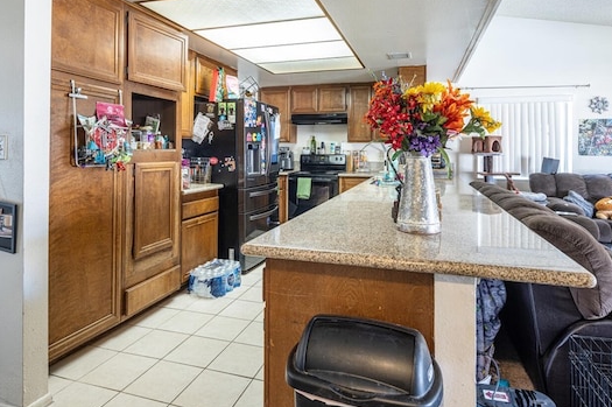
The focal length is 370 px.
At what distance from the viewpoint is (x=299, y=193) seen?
514 centimetres

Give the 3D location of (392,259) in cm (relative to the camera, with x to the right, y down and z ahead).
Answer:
(24, 15, 100)

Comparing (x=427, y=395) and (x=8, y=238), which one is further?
(x=8, y=238)

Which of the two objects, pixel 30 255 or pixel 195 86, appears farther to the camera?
pixel 195 86

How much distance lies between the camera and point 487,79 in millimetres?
5248

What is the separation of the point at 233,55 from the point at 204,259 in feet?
7.08

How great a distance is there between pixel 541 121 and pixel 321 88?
3.13m

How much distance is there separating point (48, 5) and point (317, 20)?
1.85 metres

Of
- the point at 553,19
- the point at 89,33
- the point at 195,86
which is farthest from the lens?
the point at 553,19

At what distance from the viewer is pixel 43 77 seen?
5.44ft

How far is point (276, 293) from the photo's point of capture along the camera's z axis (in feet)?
3.93

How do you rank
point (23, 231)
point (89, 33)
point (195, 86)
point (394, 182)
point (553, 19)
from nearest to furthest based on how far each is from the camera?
point (23, 231) → point (89, 33) → point (394, 182) → point (195, 86) → point (553, 19)

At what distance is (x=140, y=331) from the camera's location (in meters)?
2.51

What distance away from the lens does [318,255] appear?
107 centimetres

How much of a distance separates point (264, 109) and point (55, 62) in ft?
6.92

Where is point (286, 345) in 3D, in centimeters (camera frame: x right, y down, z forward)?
(-6, 46, 120)

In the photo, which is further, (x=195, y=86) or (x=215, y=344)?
(x=195, y=86)

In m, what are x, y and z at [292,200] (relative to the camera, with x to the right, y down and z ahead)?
(-0.20, -0.05, 5.27)

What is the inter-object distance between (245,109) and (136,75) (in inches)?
46.4

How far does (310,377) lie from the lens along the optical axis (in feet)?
2.87

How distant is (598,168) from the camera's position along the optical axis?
16.3 ft

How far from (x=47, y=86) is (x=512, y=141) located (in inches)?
214

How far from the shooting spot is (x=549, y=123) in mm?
5051
